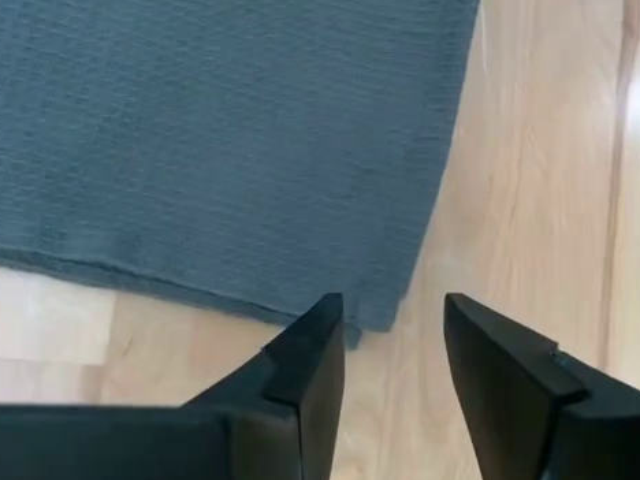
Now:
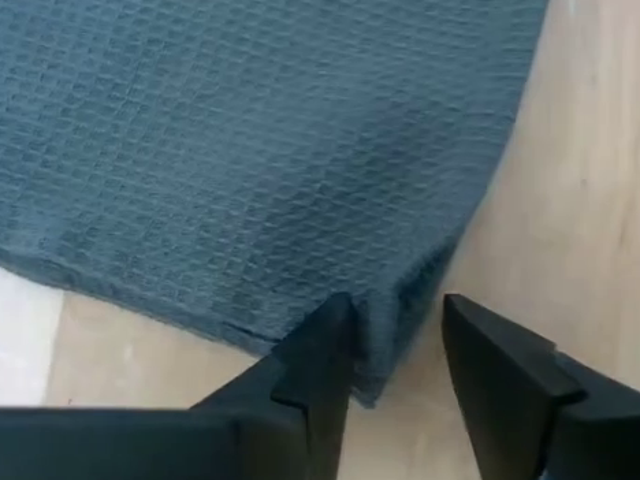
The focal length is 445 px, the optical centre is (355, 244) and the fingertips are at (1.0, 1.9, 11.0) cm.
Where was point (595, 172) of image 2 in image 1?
[497, 172]
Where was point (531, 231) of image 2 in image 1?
[461, 212]
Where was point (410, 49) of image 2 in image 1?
[371, 88]
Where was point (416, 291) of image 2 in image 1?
[396, 274]
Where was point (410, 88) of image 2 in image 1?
[373, 119]
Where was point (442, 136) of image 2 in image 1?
[400, 155]
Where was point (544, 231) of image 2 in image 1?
[469, 212]
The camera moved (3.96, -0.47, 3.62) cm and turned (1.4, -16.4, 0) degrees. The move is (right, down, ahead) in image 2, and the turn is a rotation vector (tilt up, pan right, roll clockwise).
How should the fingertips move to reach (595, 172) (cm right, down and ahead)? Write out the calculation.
Match in image 1: (497, 172)
Lens distortion: small
Corrected for the turn = (497, 172) rotated by (-1.4, 16.4, 0) degrees = (655, 173)
Disparity in x = 655 - 595 = 60 px
Pixels from centre = 655 - 355 = 300 px
Depth = (focal length * move right - pixels from centre * move ahead) / disparity = (445 * 3.96 - 300 * 3.62) / 60 = (1762.2 - 1086) / 60 = 676.2 / 60 = 11.3 cm
Right of the camera = (x - centre x) * depth / focal length = (595 - 355) * 11.3 / 445 = 6.1 cm
Down from the camera = (y - centre y) * depth / focal length = (172 - 244) * 11.3 / 445 = -1.8 cm
From the fingertips = (right, down, depth) - fingertips = (6.1, -1.8, 11.3) - (1.0, 1.9, 11.0) = (5.1, -3.7, 0.3) cm
Between the fingers? no
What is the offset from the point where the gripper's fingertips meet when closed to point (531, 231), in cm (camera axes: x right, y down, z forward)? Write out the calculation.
Match in image 1: (461, 212)
Lens distortion: small
Corrected for the turn = (461, 212) rotated by (-1.4, 16.4, 0) degrees = (610, 220)
Disparity in x = 610 - 531 = 79 px
Pixels from centre = 610 - 355 = 255 px
Depth = (focal length * move right - pixels from centre * move ahead) / disparity = (445 * 3.96 - 255 * 3.62) / 79 = (1762.2 - 923.1) / 79 = 839.1 / 79 = 10.6 cm
Right of the camera = (x - centre x) * depth / focal length = (531 - 355) * 10.6 / 445 = 4.2 cm
Down from the camera = (y - centre y) * depth / focal length = (231 - 244) * 10.6 / 445 = -0.3 cm
From the fingertips = (right, down, depth) - fingertips = (4.2, -0.3, 10.6) - (1.0, 1.9, 11.0) = (3.2, -2.2, -0.4) cm
Between the fingers? no
